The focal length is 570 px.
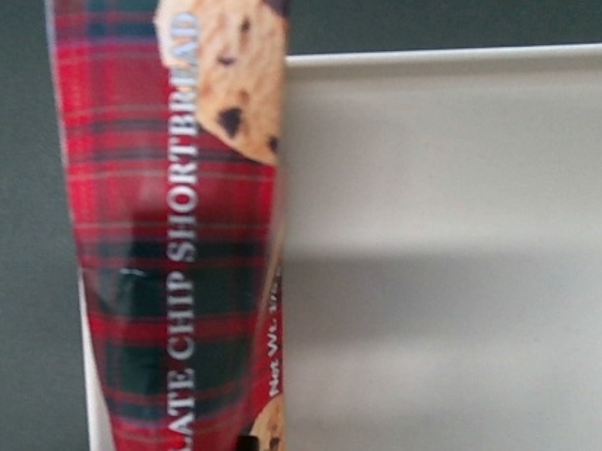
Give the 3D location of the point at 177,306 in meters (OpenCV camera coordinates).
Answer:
(-0.019, 0.012, 0.085)

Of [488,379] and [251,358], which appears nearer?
[251,358]

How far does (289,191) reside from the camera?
0.643 ft

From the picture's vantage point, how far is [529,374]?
0.20m

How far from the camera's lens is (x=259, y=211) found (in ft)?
0.30

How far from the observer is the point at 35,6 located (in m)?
0.19

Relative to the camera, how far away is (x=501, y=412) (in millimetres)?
199

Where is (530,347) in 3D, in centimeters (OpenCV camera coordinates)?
(7.8, 4.2, 20.0)

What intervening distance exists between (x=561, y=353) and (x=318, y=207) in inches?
3.82

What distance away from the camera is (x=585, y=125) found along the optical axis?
0.664 feet

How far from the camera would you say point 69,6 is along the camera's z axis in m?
0.08

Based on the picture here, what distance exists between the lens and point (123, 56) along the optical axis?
0.08 m

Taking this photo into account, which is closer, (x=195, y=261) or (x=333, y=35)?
(x=195, y=261)

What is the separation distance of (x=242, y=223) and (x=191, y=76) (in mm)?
23

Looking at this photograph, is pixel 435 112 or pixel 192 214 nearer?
pixel 192 214

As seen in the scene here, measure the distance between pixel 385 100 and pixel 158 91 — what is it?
127mm

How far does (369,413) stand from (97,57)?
0.15 metres
